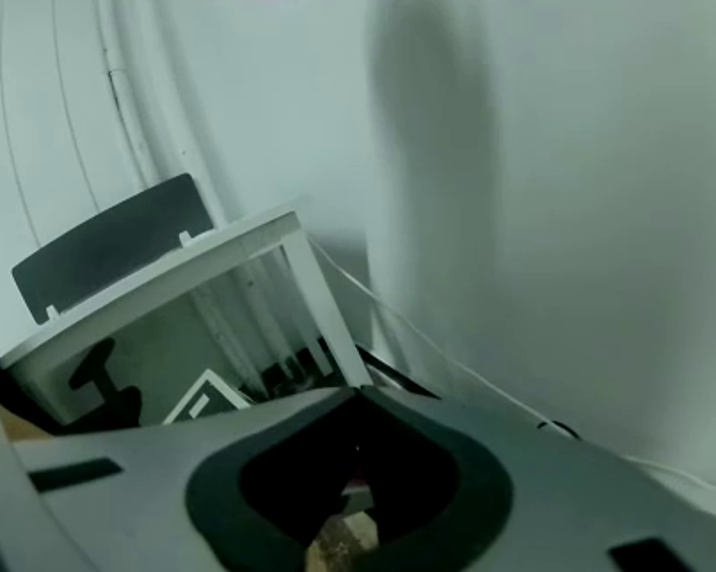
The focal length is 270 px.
(1) Does the surface at x=421, y=244 appear closer to the camera than the surface at x=580, y=249 in this picture?
(A) Yes
(B) No
Solution: (B)
(2) Does the surface at x=317, y=210 appear closer to the camera than the surface at x=228, y=260 in this picture?
(A) No
(B) Yes
Solution: (A)
(3) Does the surface at x=201, y=251 appear closer to the camera than the surface at x=493, y=118 in this picture?
(A) No
(B) Yes
Solution: (A)
(4) how far apart the surface at x=201, y=251 and the surface at x=493, y=118
(A) 0.68 m
(B) 0.47 m
Solution: (B)
(5) How far back from the lens is the surface at x=224, y=224?
(A) 0.95 m
(B) 0.44 m
Solution: (A)
(6) What's the 3D distance the surface at x=224, y=224 to the surface at x=317, y=210?
(A) 0.41 m
(B) 0.19 m
Solution: (A)
